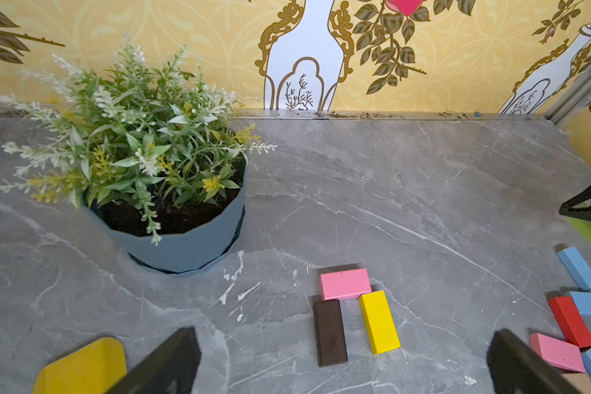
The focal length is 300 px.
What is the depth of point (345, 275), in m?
0.37
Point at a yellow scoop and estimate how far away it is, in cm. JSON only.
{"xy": [77, 380], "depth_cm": 25.3}
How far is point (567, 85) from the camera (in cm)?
71.7
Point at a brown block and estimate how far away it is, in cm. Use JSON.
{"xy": [329, 332], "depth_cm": 32.5}
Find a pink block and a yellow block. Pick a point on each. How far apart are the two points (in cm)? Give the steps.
Pink block: at (344, 283), depth ~ 36.1 cm
Yellow block: at (378, 322), depth ~ 34.5 cm
Offset across the image ~ 5.4 cm
Depth offset = 36.1 - 34.5 = 1.6 cm
Straight-line distance = sqrt(offset across the image**2 + depth offset**2) = sqrt(5.4**2 + 1.6**2) = 5.6 cm
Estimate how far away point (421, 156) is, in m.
0.54
